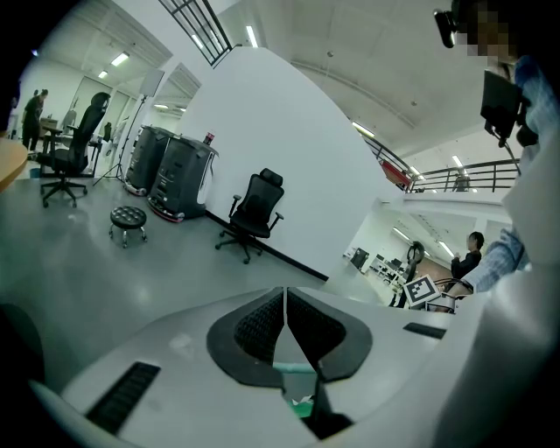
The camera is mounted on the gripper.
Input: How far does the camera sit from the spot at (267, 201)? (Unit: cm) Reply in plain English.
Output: The camera sees the spot at (267, 201) at a depth of 191.0cm.
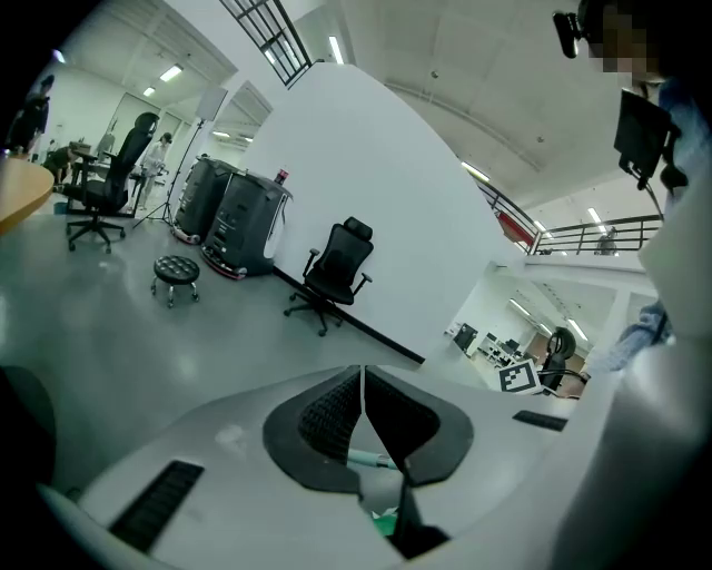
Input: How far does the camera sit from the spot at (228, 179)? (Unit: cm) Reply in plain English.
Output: The camera sees the spot at (228, 179) at a depth of 153.6cm.
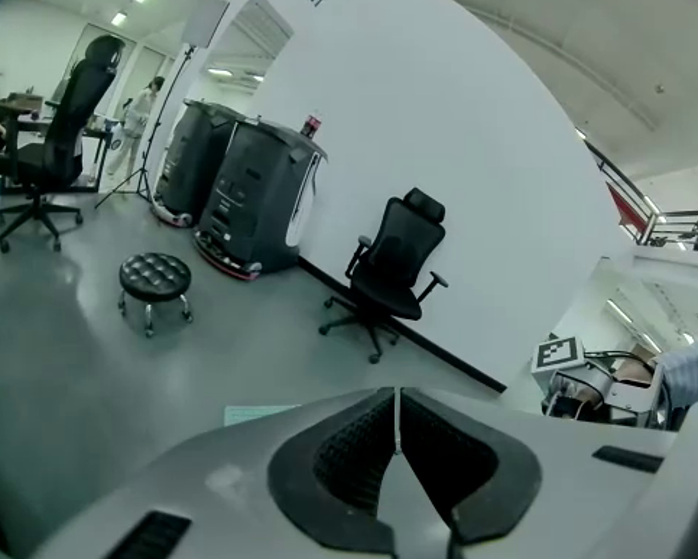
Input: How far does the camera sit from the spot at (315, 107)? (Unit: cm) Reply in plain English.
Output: The camera sees the spot at (315, 107) at a depth of 178.3cm.
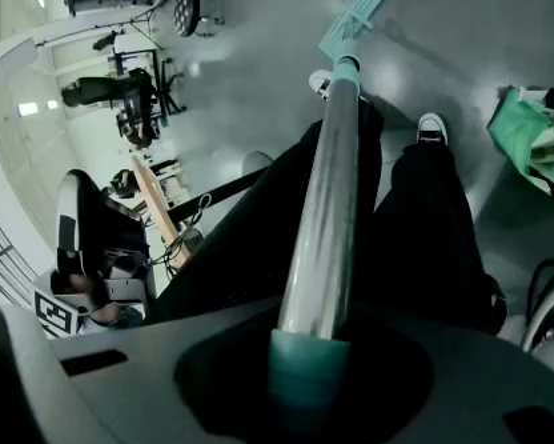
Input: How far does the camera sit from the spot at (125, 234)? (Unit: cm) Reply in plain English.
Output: The camera sees the spot at (125, 234) at a depth of 23.4cm.
